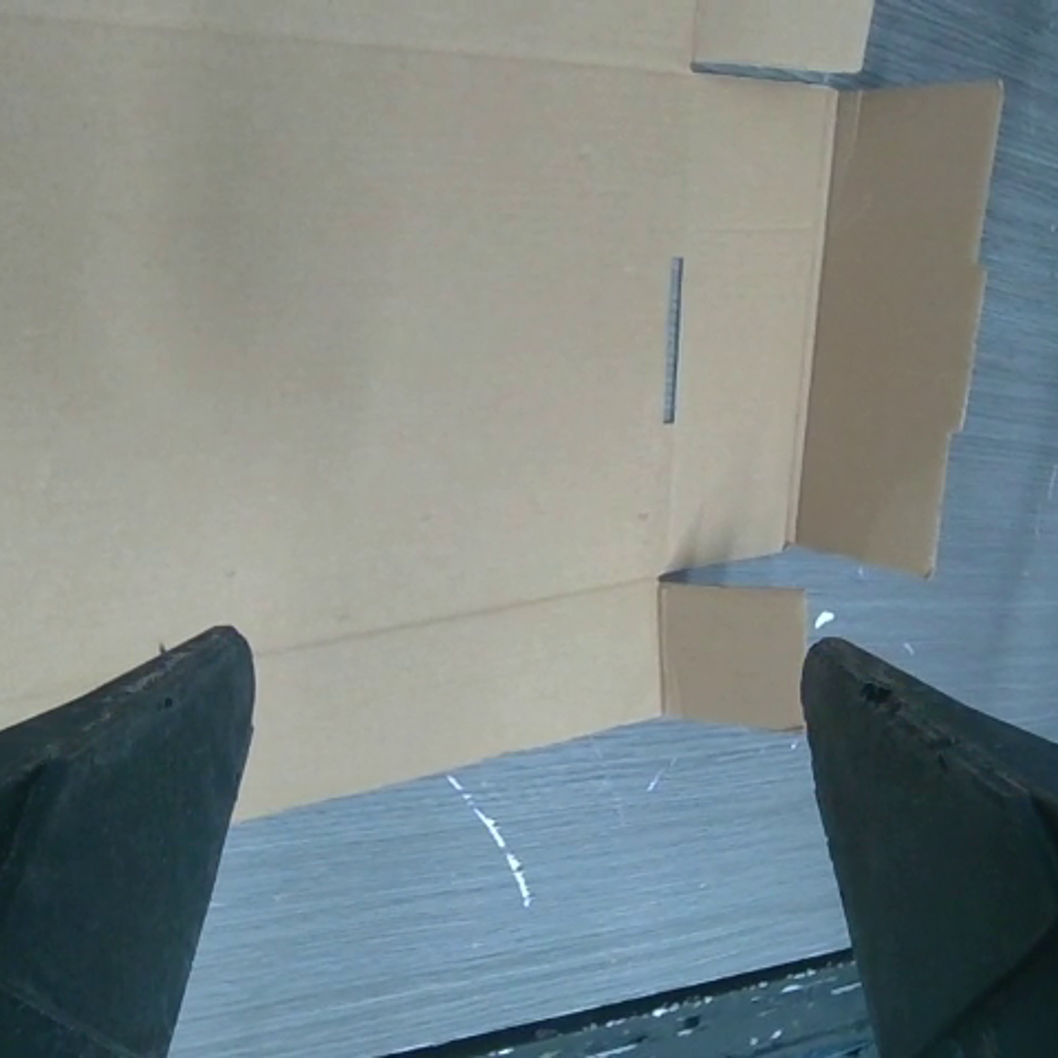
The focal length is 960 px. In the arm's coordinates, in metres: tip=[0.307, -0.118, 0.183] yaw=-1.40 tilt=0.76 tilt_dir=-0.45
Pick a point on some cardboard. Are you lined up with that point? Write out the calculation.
Cardboard: at (239, 254)
Spot straight below the gripper: (267, 460)
Gap right in the image ~ -0.004 m
Gap up in the image ~ 0.061 m
Image right, in the arm's axes = (cos(yaw), sin(yaw)) = (cos(-1.40), sin(-1.40)) = (0.170, -0.985)
Image up, in the arm's axes = (-sin(yaw), cos(yaw)) = (0.985, 0.170)
Move = gap right * image right + gap up * image up = -0.004 * (0.170, -0.985) + 0.061 * (0.985, 0.170) = (0.059, 0.014) m
Target = tip + move = (0.307, -0.118) + (0.059, 0.014) = (0.366, -0.104) m
Distance to move = sqrt(0.059**2 + 0.014**2) = 0.061 m
Lined up (within 0.02 m)? 0.061 >= 0.02, so no
